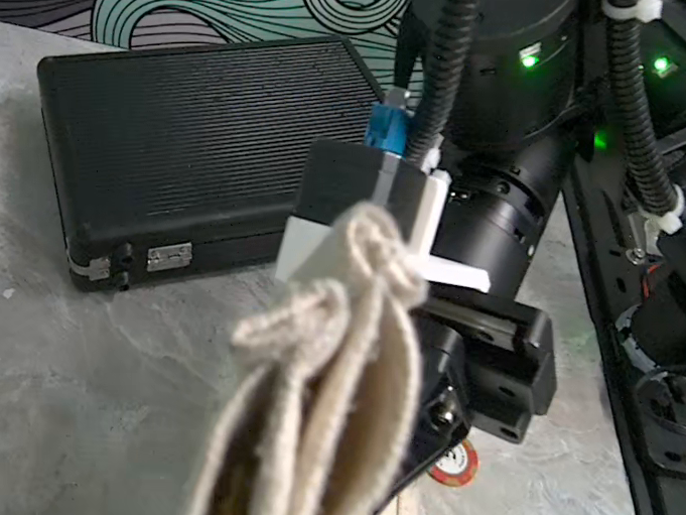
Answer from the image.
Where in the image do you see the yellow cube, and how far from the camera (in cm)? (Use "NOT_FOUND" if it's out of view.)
NOT_FOUND
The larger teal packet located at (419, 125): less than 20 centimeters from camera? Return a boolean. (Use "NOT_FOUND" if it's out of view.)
NOT_FOUND
How far is the spot at (558, 413) to the flat black case located at (188, 150) (cm)? (Use "NOT_FOUND" if it's out of view.)
About 32.4 centimeters
